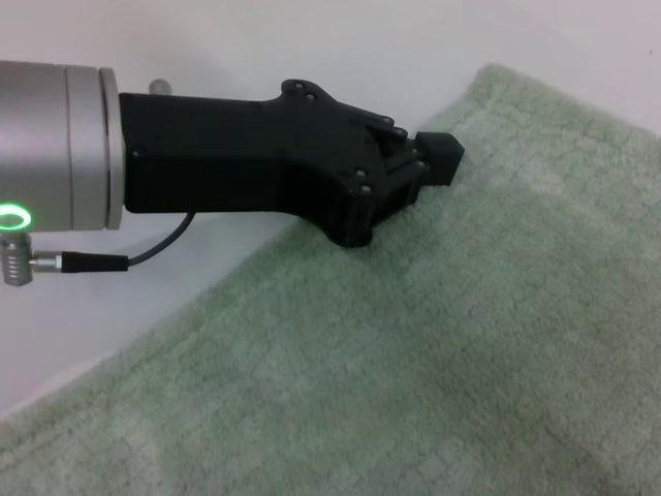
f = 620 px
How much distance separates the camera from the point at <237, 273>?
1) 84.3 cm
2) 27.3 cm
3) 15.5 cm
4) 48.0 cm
2
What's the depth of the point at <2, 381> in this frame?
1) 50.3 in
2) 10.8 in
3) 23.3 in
2
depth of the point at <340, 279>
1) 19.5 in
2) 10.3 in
2
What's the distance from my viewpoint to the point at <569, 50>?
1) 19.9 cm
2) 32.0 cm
2
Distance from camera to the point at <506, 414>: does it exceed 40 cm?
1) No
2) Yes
1
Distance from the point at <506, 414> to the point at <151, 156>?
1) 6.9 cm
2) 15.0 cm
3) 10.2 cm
2
